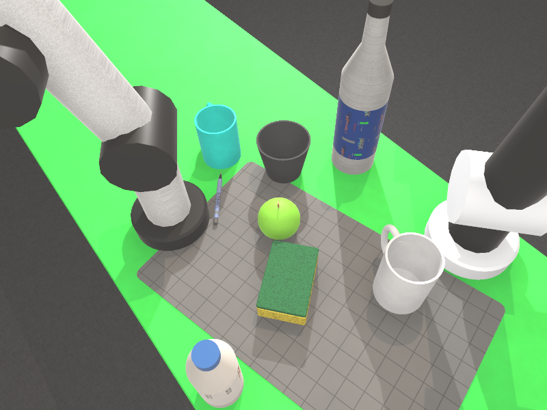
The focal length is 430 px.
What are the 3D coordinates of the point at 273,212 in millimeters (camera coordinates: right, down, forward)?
(-1, 11, 652)

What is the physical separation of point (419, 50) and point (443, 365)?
179.2 centimetres

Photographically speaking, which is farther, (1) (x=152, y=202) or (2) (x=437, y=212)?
(2) (x=437, y=212)

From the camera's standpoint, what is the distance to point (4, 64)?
1.208 ft

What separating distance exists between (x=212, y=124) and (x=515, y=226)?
1.658 ft

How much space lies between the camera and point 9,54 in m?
0.370

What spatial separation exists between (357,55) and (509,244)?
35.3cm

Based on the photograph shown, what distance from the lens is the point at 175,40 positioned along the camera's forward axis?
1008 mm

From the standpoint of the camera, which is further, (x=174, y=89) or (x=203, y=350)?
(x=174, y=89)

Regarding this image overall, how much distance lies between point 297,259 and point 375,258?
128 mm

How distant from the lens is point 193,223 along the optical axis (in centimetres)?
67.4

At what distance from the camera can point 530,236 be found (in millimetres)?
1449

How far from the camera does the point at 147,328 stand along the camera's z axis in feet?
2.030

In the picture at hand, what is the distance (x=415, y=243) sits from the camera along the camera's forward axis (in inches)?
23.26

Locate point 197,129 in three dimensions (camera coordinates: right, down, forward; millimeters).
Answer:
(-127, -126, 723)

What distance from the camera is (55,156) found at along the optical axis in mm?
813

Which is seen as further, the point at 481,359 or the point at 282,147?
the point at 282,147

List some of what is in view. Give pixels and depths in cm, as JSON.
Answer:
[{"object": "cup", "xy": [283, 147], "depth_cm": 77.6}, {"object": "bottle", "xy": [364, 95], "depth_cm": 62.0}, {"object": "mug", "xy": [219, 143], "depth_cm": 72.9}, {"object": "sponge", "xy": [288, 282], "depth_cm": 61.1}]
